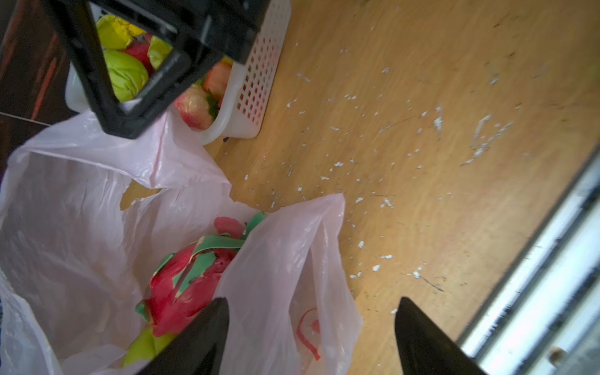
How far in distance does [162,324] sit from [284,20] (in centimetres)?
40.1

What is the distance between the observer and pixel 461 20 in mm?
234

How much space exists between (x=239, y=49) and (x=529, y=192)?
0.269 m

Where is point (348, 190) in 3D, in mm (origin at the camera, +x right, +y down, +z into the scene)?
(49, -1, 262)

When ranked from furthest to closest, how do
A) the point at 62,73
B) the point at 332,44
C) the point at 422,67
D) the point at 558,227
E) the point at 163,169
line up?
the point at 62,73 → the point at 332,44 → the point at 422,67 → the point at 558,227 → the point at 163,169

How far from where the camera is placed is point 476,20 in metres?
0.229

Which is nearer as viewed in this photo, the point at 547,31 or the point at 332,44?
the point at 547,31

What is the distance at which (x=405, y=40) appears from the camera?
254mm

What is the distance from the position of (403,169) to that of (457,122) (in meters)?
0.070

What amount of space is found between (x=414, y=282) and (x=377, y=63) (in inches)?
9.67

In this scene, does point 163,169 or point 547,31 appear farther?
point 547,31

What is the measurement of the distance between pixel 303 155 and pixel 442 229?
18.3 centimetres

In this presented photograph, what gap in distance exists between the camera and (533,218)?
0.198 m

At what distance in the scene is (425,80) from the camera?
24.1 centimetres

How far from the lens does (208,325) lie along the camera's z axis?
7.6cm

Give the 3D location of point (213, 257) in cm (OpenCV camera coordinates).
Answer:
(-11.3, 7.4, 24.9)

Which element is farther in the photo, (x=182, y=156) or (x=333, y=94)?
(x=333, y=94)

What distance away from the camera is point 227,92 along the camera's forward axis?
207 mm

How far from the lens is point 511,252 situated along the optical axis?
7.93 inches

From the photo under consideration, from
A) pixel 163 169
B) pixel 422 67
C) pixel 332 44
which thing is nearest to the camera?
pixel 163 169

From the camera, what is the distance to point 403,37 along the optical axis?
0.255 meters

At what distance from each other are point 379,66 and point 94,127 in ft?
0.905

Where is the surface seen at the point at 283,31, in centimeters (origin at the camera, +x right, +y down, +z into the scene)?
(-3.8, -21.9, 30.9)
